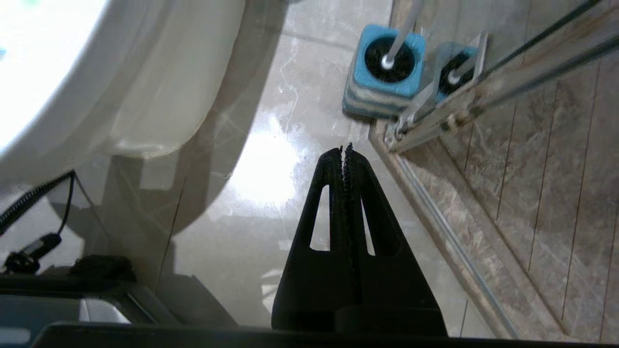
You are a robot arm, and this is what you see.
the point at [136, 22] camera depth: 27 cm
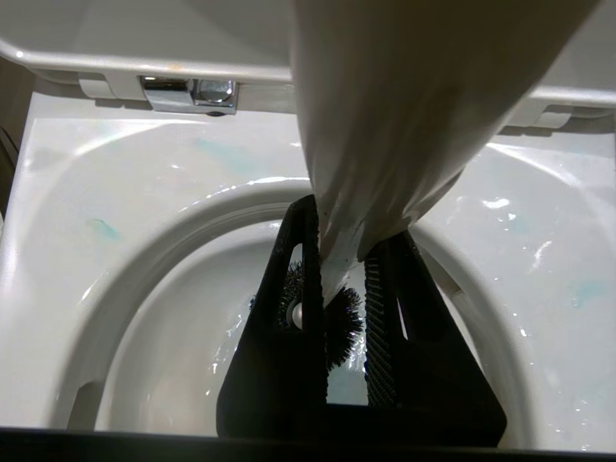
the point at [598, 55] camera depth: 22 cm
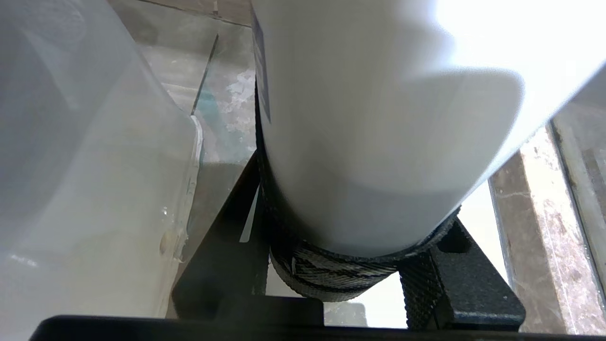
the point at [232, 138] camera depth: 31 cm
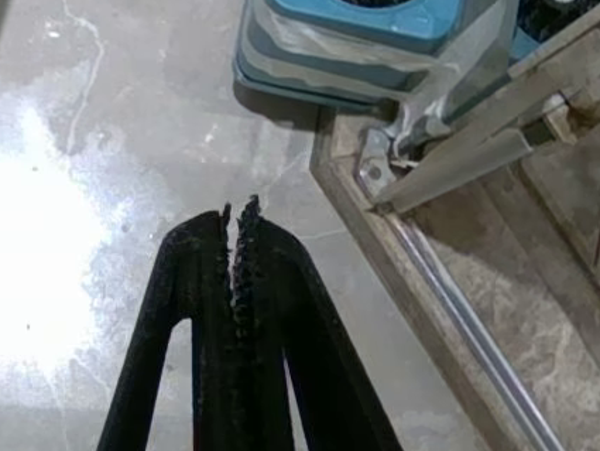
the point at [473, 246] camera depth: 61 cm
